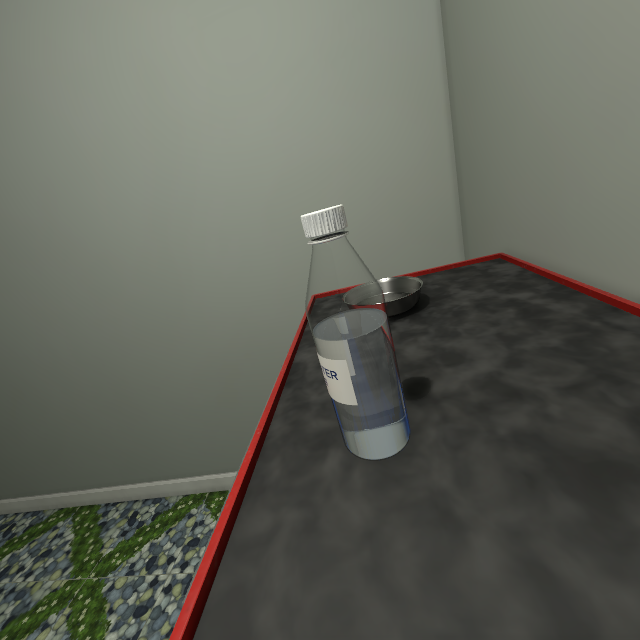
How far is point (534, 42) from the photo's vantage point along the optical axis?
18.56 inches

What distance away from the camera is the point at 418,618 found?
16.5 centimetres

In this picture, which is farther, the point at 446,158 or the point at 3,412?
the point at 3,412

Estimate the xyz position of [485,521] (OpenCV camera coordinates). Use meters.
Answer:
(0.108, 0.132, 0.201)

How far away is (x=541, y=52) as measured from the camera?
1.512 ft

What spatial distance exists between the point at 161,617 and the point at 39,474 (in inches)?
44.74

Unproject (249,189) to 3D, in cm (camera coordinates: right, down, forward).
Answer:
(-23.1, -42.8, 100.6)

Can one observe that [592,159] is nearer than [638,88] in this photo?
No

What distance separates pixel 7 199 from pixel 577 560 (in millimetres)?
1669

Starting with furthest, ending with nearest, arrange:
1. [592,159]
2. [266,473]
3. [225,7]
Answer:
[225,7] → [592,159] → [266,473]

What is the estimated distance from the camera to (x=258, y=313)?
117.0 cm

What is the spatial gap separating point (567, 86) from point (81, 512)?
245.2 centimetres

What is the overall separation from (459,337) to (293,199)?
30.24 inches

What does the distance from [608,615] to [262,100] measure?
1143 millimetres

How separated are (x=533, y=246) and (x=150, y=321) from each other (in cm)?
127.4

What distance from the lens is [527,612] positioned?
156 millimetres

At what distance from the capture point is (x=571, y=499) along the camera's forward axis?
199 millimetres

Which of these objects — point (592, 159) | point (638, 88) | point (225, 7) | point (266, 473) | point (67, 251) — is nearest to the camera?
point (266, 473)

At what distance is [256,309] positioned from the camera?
3.820 ft

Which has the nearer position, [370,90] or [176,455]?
[370,90]

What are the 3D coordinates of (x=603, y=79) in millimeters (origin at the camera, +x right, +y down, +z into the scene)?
(339, -287, 366)

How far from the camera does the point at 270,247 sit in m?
1.071

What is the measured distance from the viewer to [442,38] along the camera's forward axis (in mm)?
816
